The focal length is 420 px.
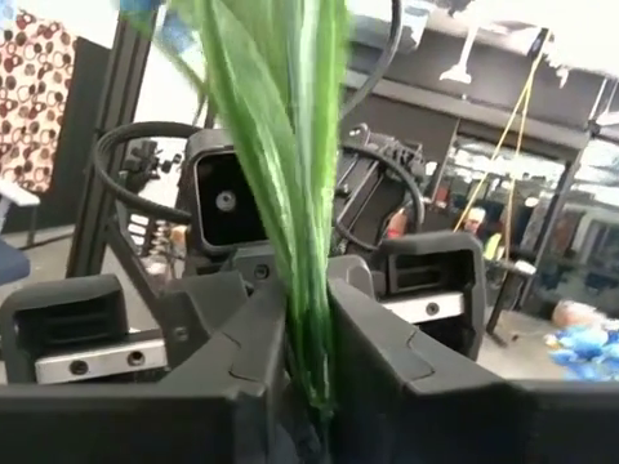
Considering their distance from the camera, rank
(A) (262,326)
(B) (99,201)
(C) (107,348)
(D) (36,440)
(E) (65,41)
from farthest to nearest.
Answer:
1. (E) (65,41)
2. (B) (99,201)
3. (C) (107,348)
4. (A) (262,326)
5. (D) (36,440)

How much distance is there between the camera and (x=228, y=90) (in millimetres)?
95

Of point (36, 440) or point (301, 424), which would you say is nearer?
point (36, 440)

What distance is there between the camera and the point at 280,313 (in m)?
0.08

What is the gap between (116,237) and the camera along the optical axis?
0.53 meters

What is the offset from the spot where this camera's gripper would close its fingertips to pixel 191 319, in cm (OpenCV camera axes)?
(-4.1, 1.2, 2.9)

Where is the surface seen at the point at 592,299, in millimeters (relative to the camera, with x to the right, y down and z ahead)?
(2849, 684, 4469)

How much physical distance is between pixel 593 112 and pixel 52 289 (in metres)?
5.20

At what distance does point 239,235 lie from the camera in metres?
0.18

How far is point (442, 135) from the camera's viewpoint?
4355 mm

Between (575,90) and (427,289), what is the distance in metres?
5.04

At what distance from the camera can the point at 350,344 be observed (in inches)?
3.23

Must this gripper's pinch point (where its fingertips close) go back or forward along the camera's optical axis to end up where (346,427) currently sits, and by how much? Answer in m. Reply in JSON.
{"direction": "back", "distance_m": 0.022}

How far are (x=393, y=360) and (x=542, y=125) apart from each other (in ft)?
16.29

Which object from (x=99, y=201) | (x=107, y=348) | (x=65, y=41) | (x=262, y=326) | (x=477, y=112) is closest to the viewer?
(x=262, y=326)

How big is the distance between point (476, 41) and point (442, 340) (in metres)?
4.73

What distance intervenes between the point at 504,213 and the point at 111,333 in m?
4.78

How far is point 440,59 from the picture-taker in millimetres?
4281

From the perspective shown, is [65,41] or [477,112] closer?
[65,41]

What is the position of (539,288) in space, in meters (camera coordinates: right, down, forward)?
(2.382, 0.583, 4.560)

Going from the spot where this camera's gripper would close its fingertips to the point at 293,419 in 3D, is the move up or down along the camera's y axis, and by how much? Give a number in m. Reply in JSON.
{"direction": "down", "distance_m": 0.025}

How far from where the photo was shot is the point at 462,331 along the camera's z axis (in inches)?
7.47

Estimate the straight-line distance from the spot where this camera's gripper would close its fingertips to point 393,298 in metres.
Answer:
0.08

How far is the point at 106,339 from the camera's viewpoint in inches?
6.01

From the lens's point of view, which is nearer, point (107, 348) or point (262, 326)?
point (262, 326)

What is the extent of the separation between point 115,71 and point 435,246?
493 mm

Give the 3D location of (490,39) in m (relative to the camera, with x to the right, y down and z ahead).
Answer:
(1.755, -1.878, 4.193)
